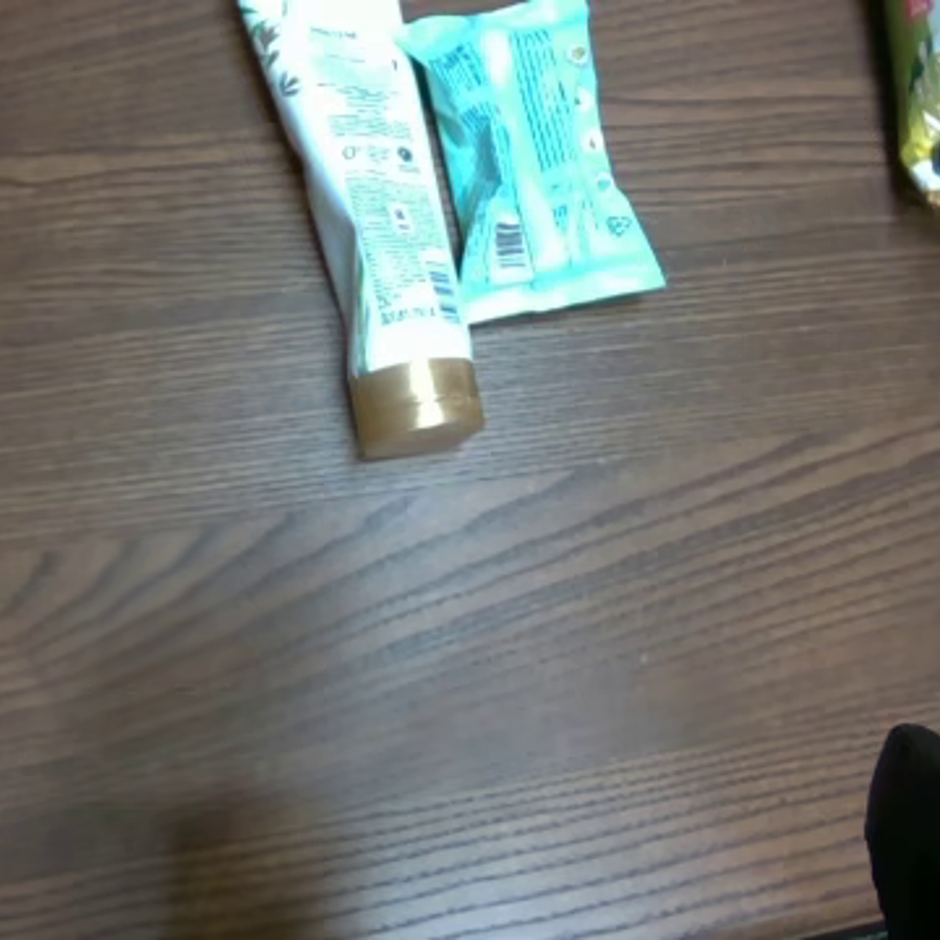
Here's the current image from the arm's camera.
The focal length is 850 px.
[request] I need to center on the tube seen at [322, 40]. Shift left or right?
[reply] To grasp the tube seen at [322, 40], the jaws have to slide left.
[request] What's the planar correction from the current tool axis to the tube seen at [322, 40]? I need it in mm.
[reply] To center the tube seen at [322, 40] on the tool axis, the gripper moves 35 millimeters left and 79 millimeters up.
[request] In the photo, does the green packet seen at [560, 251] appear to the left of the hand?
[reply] nope
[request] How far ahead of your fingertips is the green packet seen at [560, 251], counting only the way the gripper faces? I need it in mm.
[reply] For the fingertips to be even with the green packet seen at [560, 251], the arm must advance 275 millimeters.
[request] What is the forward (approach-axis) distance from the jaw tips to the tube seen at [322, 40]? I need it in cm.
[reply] Ignoring sideways offset, the tube seen at [322, 40] is ahead of the fingertips along the approach axis by 30 centimeters.
